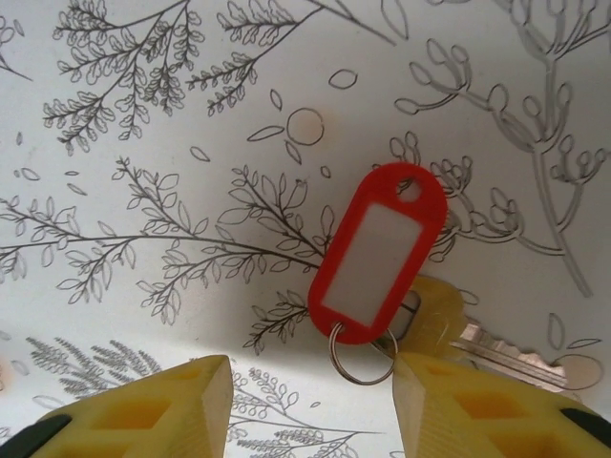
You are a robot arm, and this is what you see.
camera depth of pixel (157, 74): 9 centimetres
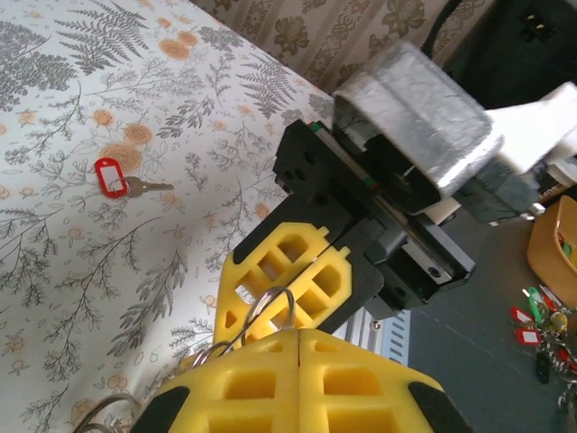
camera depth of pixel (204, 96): 47 centimetres
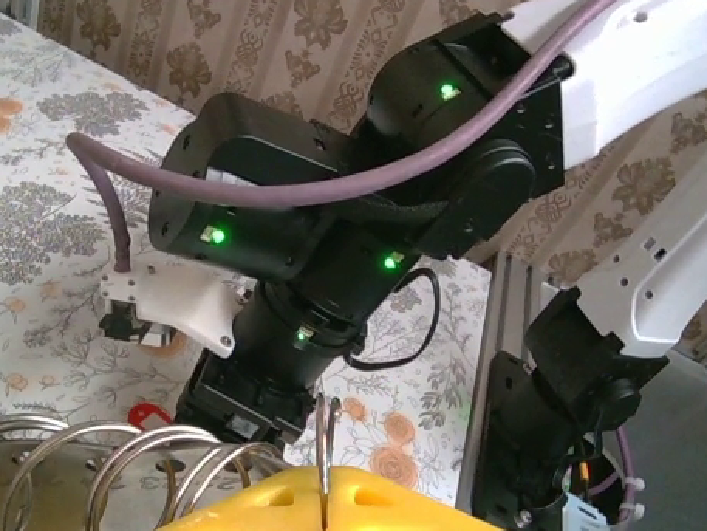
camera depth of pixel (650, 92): 26 centimetres
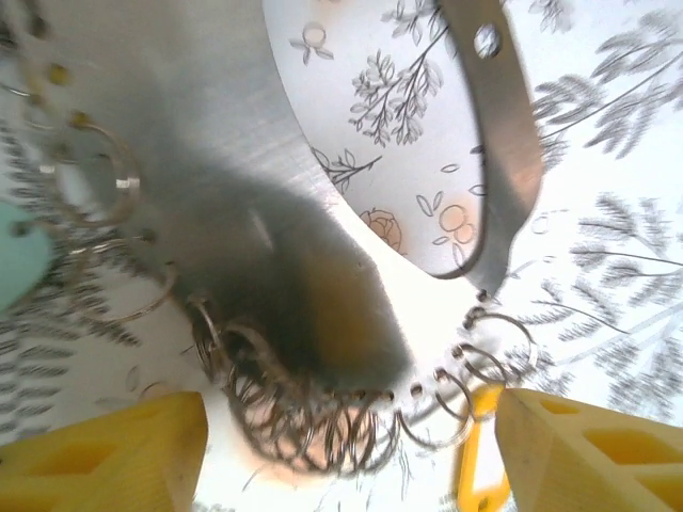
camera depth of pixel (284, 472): 12 centimetres
